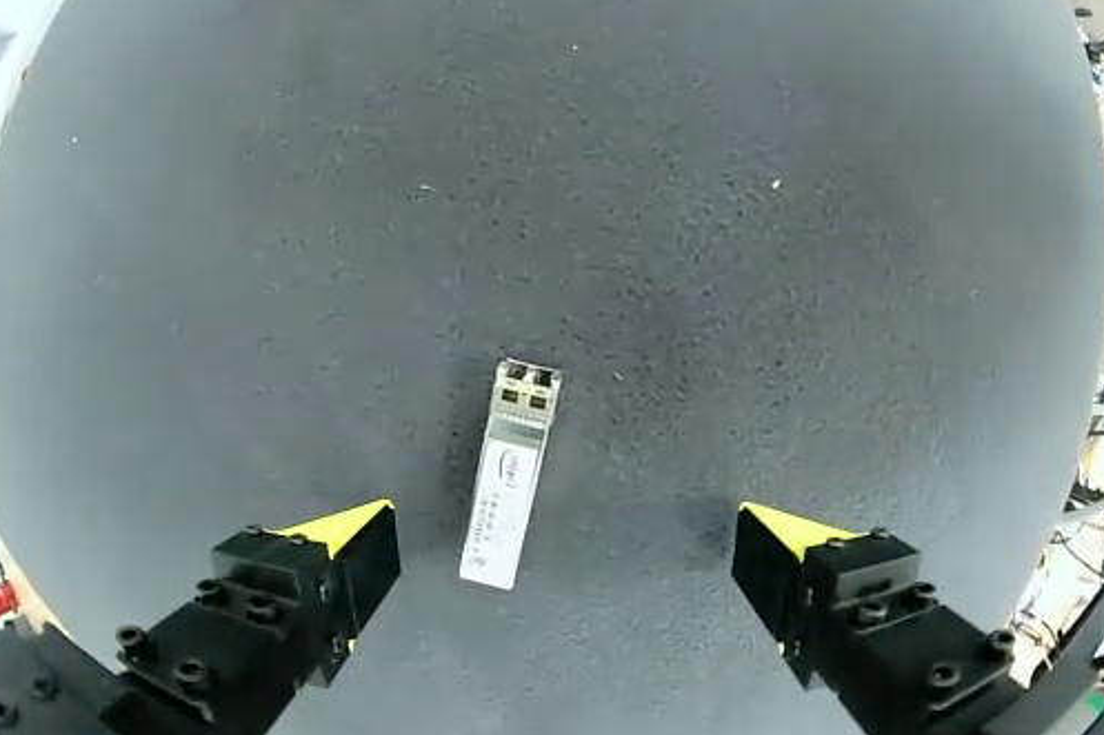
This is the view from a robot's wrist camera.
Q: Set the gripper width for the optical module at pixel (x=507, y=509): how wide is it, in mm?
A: About 14mm, judging by the image.
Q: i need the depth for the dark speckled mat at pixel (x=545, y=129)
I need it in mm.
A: 108mm from the camera.
